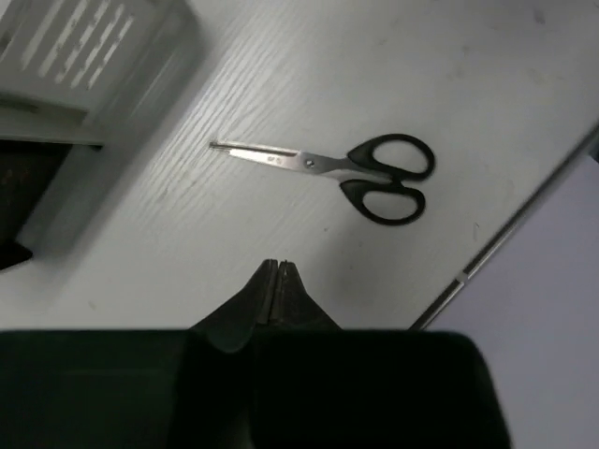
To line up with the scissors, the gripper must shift right.
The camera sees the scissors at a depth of 0.26 metres.
